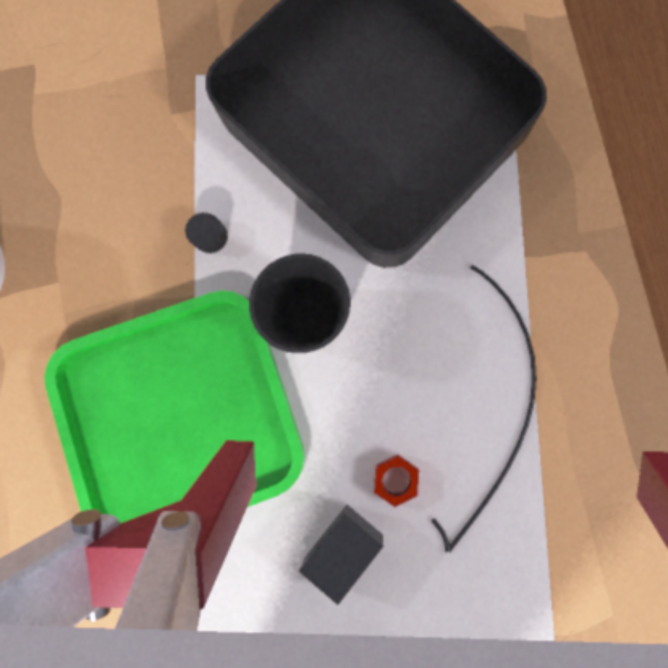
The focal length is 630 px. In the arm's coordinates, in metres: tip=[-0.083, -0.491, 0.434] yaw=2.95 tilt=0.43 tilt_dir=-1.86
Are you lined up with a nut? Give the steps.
Nut: at (406, 492)
Spot straight below the gripper: (395, 415)
Error right in the picture ≈ 0.009 m
Error up in the picture ≈ -0.054 m
Picture right, in the arm's axes = (cos(yaw), sin(yaw)) = (cos(2.95), sin(2.95)) = (-0.982, 0.190)
Picture up, in the arm's axes = (-sin(yaw), cos(yaw)) = (-0.190, -0.982)
Move = error right × picture right + error up × picture up = 0.009 × (-0.982, 0.190) + (-0.054) × (-0.190, -0.982) = (0.001, 0.055) m
Target = tip + move = (-0.083, -0.491) + (0.001, 0.055) = (-0.082, -0.436) m
Length of the move = √(0.001² + 0.055²) = 0.055 m
Lined up (within 0.02 m)? 0.055 ≥ 0.02, so no
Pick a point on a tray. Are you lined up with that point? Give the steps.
Tray: at (170, 406)
Spot straight below the gripper: (395, 415)
Error right in the picture ≈ -0.172 m
Error up in the picture ≈ 0.002 m
Picture right, in the arm's axes = (cos(yaw), sin(yaw)) = (cos(2.95), sin(2.95)) = (-0.982, 0.190)
Picture up, in the arm's axes = (-sin(yaw), cos(yaw)) = (-0.190, -0.982)
Move = error right × picture right + error up × picture up = -0.172 × (-0.982, 0.190) + 0.002 × (-0.190, -0.982) = (0.169, -0.035) m
Target = tip + move = (-0.083, -0.491) + (0.169, -0.035) = (0.086, -0.526) m
Length of the move = √(0.169² + (-0.035)²) = 0.173 m
Lined up (within 0.02 m)? 0.173 ≥ 0.02, so no
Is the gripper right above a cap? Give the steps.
Cap: at (206, 232)
Spot straight below the gripper: (395, 415)
Error right in the picture ≈ -0.149 m
Error up in the picture ≈ 0.134 m
Picture right, in the arm's axes = (cos(yaw), sin(yaw)) = (cos(2.95), sin(2.95)) = (-0.982, 0.190)
Picture up, in the arm's axes = (-sin(yaw), cos(yaw)) = (-0.190, -0.982)
Move = error right × picture right + error up × picture up = -0.149 × (-0.982, 0.190) + 0.134 × (-0.190, -0.982) = (0.121, -0.160) m
Target = tip + move = (-0.083, -0.491) + (0.121, -0.160) = (0.038, -0.651) m
Length of the move = √(0.121² + (-0.160)²) = 0.201 m
Lined up (within 0.02 m)? 0.201 ≥ 0.02, so no
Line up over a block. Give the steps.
Block: at (342, 553)
Spot straight below the gripper: (395, 415)
Error right in the picture ≈ -0.036 m
Error up in the picture ≈ -0.093 m
Picture right, in the arm's axes = (cos(yaw), sin(yaw)) = (cos(2.95), sin(2.95)) = (-0.982, 0.190)
Picture up, in the arm's axes = (-sin(yaw), cos(yaw)) = (-0.190, -0.982)
Move = error right × picture right + error up × picture up = -0.036 × (-0.982, 0.190) + (-0.093) × (-0.190, -0.982) = (0.053, 0.084) m
Target = tip + move = (-0.083, -0.491) + (0.053, 0.084) = (-0.030, -0.407) m
Length of the move = √(0.053² + 0.084²) = 0.099 m
Lined up before the move (within 0.02 m)? 0.099 ≥ 0.02, so no
